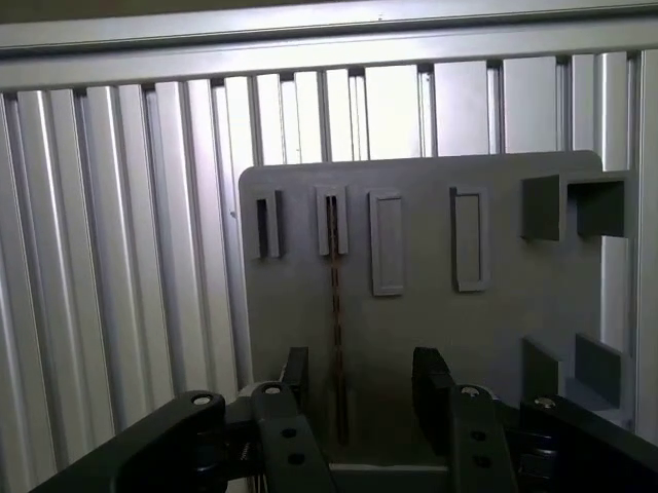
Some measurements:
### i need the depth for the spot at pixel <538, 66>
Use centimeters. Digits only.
22.9

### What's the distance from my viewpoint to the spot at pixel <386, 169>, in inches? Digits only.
8.9

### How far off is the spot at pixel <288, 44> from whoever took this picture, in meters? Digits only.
0.228

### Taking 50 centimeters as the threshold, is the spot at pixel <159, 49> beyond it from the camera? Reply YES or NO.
NO

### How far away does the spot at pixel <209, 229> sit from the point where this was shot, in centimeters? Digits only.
23.9

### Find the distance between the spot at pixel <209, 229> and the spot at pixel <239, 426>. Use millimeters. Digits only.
155

